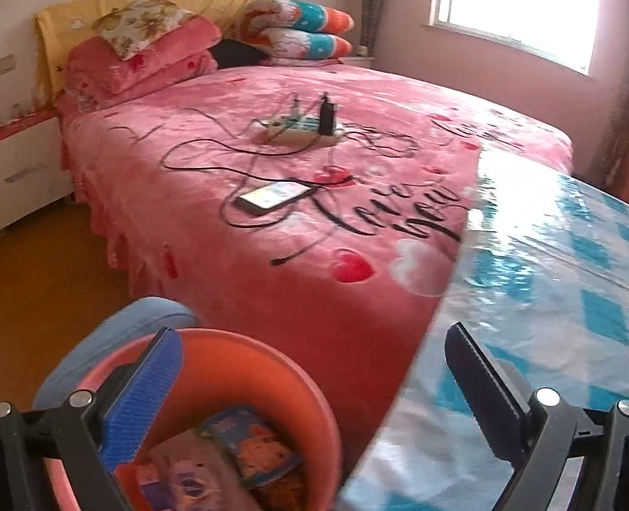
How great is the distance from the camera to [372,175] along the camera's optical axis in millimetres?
598

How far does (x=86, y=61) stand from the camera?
100.0 cm

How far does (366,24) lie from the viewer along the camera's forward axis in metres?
2.43

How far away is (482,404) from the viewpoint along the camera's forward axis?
3.14 inches

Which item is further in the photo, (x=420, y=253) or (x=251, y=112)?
(x=251, y=112)

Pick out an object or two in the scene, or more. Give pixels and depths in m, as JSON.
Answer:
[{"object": "colourful snack packet", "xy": [254, 443], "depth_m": 0.287}, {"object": "phone", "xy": [273, 196], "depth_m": 0.508}, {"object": "power strip", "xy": [303, 128], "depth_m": 0.710}, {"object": "blue-jeaned knee", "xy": [125, 325], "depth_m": 0.297}, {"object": "pink bed", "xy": [318, 165], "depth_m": 0.616}, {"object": "orange-pink bin", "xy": [318, 427], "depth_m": 0.224}]

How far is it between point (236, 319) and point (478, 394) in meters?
0.35

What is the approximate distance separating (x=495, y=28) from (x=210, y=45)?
226.6 cm

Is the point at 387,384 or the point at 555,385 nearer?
the point at 555,385

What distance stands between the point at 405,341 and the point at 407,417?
0.483ft

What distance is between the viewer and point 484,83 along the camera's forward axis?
2.14 metres

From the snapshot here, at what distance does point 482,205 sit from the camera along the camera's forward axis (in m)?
0.35

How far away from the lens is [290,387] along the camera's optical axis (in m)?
0.25

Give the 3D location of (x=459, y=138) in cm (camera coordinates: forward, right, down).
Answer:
(78.7, 39.3, -31.1)

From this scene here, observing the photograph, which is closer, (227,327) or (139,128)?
(227,327)

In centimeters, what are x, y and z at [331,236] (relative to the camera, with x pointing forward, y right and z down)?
(42.2, 2.2, -2.4)

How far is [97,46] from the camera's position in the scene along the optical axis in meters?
0.99
